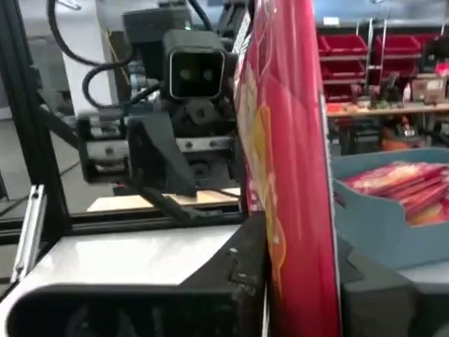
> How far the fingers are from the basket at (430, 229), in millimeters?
Close to 367 mm.
